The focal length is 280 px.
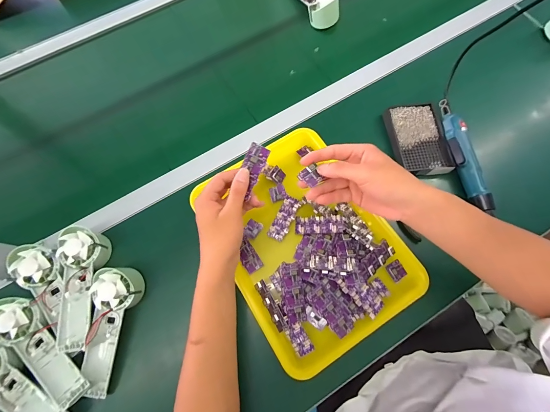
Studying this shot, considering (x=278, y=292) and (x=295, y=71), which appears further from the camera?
(x=295, y=71)

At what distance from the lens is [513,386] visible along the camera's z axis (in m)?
0.30

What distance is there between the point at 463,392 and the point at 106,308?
50.2 centimetres

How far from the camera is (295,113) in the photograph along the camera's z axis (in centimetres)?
53.7

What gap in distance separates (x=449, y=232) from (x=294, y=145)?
0.28m

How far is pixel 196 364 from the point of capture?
32.3 centimetres

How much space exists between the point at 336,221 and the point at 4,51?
877 millimetres

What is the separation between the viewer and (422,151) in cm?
50.1

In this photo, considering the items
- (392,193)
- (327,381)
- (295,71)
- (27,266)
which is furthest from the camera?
(295,71)

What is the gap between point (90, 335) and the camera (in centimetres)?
38.9

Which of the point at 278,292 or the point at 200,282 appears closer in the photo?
the point at 200,282

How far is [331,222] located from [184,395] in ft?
0.98

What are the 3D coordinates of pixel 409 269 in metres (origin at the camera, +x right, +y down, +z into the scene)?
(0.208, 0.098, 0.428)

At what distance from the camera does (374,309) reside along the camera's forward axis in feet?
1.32

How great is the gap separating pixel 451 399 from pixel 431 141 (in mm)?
400

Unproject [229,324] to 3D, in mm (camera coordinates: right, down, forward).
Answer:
(-59, 153, 354)

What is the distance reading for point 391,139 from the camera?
0.50 m

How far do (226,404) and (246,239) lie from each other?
0.22 meters

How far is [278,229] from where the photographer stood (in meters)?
0.46

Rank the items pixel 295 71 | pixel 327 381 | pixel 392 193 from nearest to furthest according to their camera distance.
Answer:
pixel 392 193
pixel 327 381
pixel 295 71

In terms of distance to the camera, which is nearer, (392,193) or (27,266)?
(392,193)

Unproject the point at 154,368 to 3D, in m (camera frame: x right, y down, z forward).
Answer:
(-0.269, 0.363, 0.618)

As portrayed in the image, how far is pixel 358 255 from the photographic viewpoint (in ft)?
1.38
